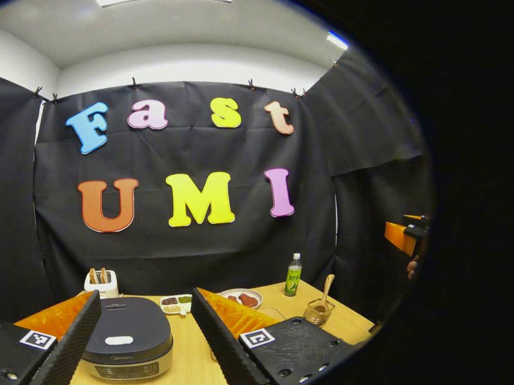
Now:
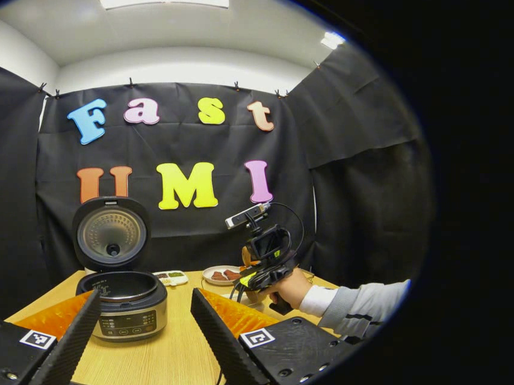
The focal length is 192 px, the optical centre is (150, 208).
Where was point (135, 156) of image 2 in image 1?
[141, 166]
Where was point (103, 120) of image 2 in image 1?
[104, 126]
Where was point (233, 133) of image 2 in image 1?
[251, 137]
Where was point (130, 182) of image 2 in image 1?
[137, 196]
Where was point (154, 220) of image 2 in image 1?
[164, 238]
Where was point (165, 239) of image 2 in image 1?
[176, 259]
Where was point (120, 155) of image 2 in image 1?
[124, 166]
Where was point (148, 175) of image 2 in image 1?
[156, 188]
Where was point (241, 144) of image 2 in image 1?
[259, 149]
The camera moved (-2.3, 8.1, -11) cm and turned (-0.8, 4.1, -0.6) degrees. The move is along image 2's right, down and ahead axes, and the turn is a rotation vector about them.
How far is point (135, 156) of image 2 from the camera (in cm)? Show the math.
Match in image 1: (141, 166)
Lens distortion: too large to triangulate
Depth by eye ≈ 102.6 cm
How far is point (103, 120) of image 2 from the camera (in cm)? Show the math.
Match in image 1: (104, 126)
Lens distortion: too large to triangulate
Depth by eye ≈ 102.6 cm
